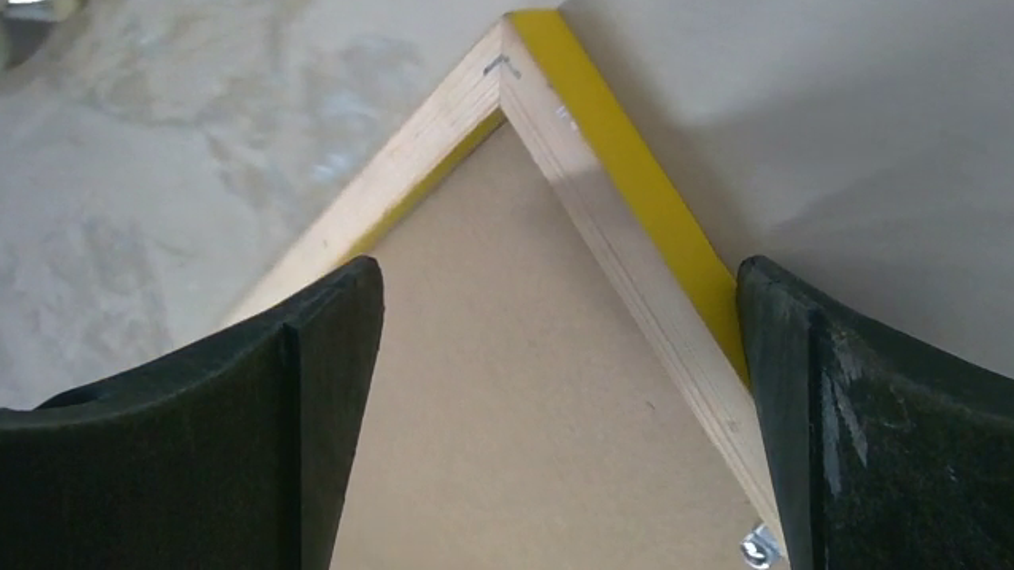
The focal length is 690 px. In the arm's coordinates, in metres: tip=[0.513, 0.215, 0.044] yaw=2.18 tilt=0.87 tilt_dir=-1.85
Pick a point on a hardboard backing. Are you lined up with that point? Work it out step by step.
Hardboard backing: at (541, 466)
Going straight down, the gripper lands at: (585, 258)
Gap right in the image ≈ -0.023 m
Gap up in the image ≈ -0.072 m
Image right, in the arm's axes = (cos(yaw), sin(yaw)) = (cos(2.18), sin(2.18)) = (-0.572, 0.820)
Image up, in the arm's axes = (-sin(yaw), cos(yaw)) = (-0.820, -0.572)
Move = gap right × image right + gap up × image up = -0.023 × (-0.572, 0.820) + (-0.072) × (-0.820, -0.572) = (0.072, 0.022) m
Target = tip + move = (0.513, 0.215) + (0.072, 0.022) = (0.585, 0.237) m
Length of the move = √(0.072² + 0.022²) = 0.075 m
Lined up (within 0.02 m)? 0.075 ≥ 0.02, so no
